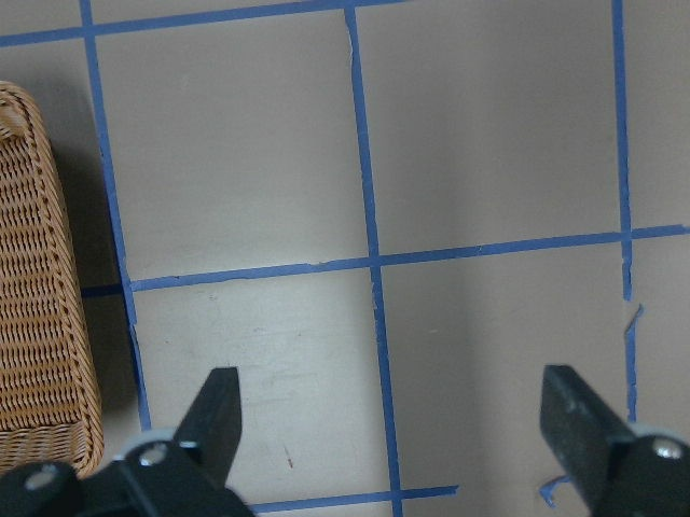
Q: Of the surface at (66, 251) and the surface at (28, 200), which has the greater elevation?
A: surface at (66, 251)
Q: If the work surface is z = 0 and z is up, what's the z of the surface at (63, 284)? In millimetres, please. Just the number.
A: 66
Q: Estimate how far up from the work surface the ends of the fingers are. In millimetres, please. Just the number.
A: 319
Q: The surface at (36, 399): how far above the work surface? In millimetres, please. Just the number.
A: 22
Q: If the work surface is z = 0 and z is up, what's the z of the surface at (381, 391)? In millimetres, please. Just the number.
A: 0
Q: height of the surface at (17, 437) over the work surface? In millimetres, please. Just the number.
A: 27
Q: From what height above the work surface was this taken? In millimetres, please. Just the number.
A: 473
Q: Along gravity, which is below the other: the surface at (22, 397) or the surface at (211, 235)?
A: surface at (211, 235)
